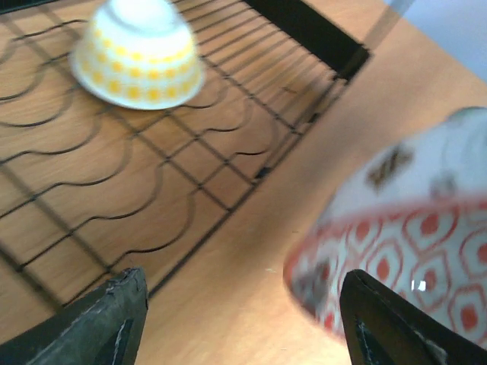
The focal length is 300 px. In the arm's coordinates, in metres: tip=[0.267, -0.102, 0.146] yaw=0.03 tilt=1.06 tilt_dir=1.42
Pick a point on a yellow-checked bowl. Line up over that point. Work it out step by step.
Yellow-checked bowl: at (138, 59)
Going straight down, the gripper lands at: (182, 333)
Error right in the picture ~ -0.068 m
Error up in the picture ~ 0.189 m
Picture right, in the arm's axes = (cos(yaw), sin(yaw)) = (cos(0.03), sin(0.03)) = (1.000, 0.030)
Picture up, in the arm's axes = (-sin(yaw), cos(yaw)) = (-0.030, 1.000)
Move = error right * picture right + error up * picture up = -0.068 * (1.000, 0.030) + 0.189 * (-0.030, 1.000) = (-0.074, 0.187) m
Goal = tip + move = (0.267, -0.102) + (-0.074, 0.187) = (0.193, 0.085) m
Distance to move = sqrt((-0.074)**2 + 0.187**2) = 0.201 m
Already lined up (within 0.02 m)? 0.201 >= 0.02, so no
